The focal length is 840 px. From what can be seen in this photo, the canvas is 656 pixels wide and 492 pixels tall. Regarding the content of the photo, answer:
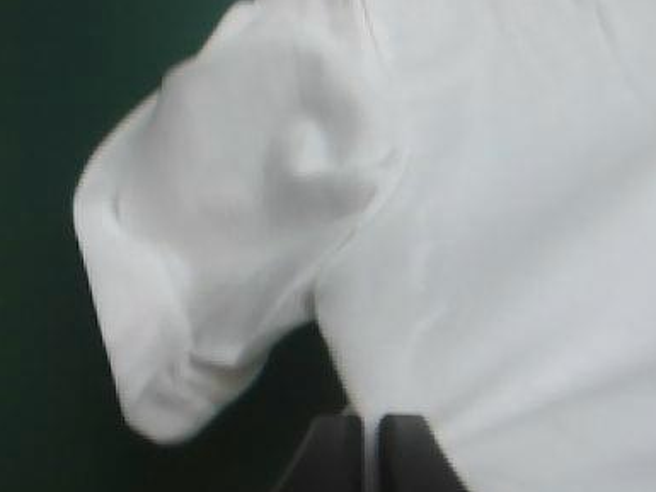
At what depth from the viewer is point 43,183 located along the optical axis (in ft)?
0.984

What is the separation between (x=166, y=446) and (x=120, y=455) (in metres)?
0.014

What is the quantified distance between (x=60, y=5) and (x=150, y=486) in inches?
7.23

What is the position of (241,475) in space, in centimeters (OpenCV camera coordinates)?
(-2.7, 7.1, 26.2)

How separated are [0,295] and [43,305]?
15 mm

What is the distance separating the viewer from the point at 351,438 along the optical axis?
10.6 centimetres

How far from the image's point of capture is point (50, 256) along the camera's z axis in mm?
290

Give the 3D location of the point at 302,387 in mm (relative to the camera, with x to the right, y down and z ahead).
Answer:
(-8, 46, 272)

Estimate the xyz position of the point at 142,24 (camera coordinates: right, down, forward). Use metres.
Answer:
(-0.070, -0.084, 0.323)

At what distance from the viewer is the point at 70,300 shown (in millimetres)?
284

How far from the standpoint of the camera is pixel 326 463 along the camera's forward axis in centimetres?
9.9

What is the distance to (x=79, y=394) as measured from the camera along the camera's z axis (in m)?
0.272

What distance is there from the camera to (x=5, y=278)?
0.287m

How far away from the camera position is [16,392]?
0.273 meters

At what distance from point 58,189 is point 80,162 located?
0.012m

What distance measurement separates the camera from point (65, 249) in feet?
0.955
